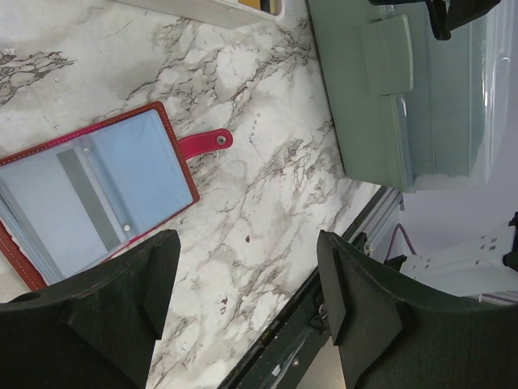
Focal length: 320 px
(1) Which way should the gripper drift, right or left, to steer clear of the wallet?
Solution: right
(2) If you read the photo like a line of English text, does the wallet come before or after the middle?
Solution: before
